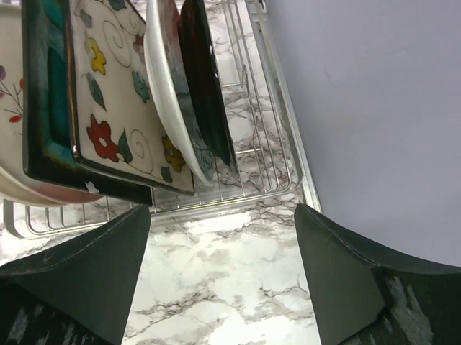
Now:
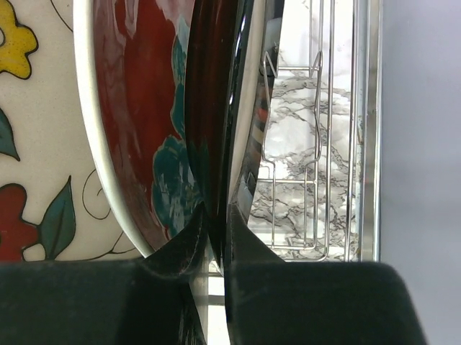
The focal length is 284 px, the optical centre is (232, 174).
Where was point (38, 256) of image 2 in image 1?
[119, 161]
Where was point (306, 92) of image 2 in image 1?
[242, 100]
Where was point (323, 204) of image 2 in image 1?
[271, 167]
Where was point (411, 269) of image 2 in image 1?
[336, 192]
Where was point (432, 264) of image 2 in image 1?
[344, 180]
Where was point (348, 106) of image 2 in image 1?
[270, 104]
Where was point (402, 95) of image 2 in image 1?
[299, 91]
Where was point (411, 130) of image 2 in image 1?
[310, 109]
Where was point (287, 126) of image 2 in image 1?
[235, 123]
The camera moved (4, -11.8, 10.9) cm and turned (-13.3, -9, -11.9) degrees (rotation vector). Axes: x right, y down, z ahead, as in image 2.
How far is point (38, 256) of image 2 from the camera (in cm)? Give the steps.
Same point in image 1: (119, 161)
Lens distortion: small
Corrected for the turn = (119, 161) rotated by (13.3, 9, 11.9) degrees = (176, 77)
Disparity in y = 77 - 256 = -179 px
Pixels from centre = 77 - 174 = -97 px
Depth = (focal length × move down - pixels from centre × move ahead) / disparity = (284 × (-11.8) - (-97) × 10.9) / (-179) = (-3351.2 - (-1057.3)) / (-179) = -2293.9 / (-179) = 12.8 cm
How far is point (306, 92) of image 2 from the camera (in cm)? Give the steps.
Same point in image 1: (242, 100)
Lens distortion: small
Corrected for the turn = (242, 100) rotated by (13.3, 9, 11.9) degrees = (315, 30)
Disparity in y = 30 - 92 = -62 px
Pixels from centre = 30 - 174 = -144 px
Depth = (focal length × move down - pixels from centre × move ahead) / disparity = (284 × (-11.8) - (-144) × 10.9) / (-62) = (-3351.2 - (-1569.6)) / (-62) = -1781.6 / (-62) = 28.7 cm
